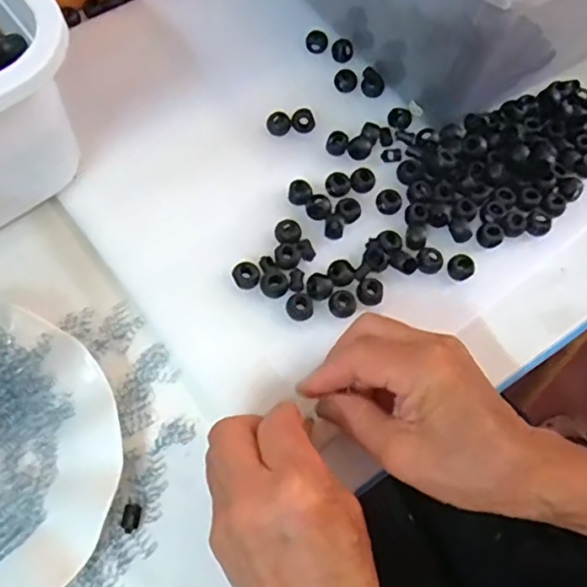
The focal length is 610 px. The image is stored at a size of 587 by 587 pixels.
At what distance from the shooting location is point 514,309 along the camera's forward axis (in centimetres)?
41.6

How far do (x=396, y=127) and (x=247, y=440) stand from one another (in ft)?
0.897

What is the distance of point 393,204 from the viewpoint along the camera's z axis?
429 millimetres

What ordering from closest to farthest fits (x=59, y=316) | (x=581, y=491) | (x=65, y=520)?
1. (x=581, y=491)
2. (x=65, y=520)
3. (x=59, y=316)

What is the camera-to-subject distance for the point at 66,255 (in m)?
0.409

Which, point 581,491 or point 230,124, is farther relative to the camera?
point 230,124

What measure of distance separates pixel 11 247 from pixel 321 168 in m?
0.222

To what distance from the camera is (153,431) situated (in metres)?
0.359

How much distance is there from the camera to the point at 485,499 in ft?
0.967

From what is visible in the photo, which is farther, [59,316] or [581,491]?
[59,316]

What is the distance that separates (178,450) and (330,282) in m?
0.138

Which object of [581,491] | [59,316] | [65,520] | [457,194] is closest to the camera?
[581,491]

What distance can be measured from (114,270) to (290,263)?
0.116m

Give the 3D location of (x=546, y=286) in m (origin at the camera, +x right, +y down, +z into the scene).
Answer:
(0.179, -0.005, 0.431)

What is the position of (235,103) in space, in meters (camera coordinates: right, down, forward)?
(-0.044, -0.145, 0.461)

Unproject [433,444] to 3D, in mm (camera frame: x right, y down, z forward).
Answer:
(67, 72, 291)

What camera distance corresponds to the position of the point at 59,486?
337 millimetres

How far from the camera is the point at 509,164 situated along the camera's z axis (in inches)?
17.41

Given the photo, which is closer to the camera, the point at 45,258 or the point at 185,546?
the point at 185,546

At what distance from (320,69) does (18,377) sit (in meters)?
0.318

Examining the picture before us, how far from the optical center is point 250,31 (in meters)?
0.501

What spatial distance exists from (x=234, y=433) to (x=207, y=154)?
8.61 inches

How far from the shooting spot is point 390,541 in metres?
0.514
